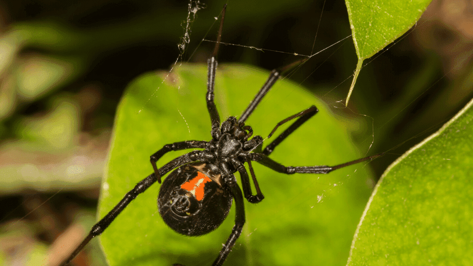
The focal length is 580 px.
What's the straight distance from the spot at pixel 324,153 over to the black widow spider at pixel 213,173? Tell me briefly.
About 0.012 m, straight-line.
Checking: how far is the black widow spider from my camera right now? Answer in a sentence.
The depth is 0.055 m.
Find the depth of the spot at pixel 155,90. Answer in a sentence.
It's roughly 0.058 m from the lens.
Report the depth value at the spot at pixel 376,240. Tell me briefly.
Estimated at 0.046 m.
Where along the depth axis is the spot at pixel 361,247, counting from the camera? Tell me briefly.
0.045 m, roughly.
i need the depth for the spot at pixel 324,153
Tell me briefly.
0.060 m from the camera.
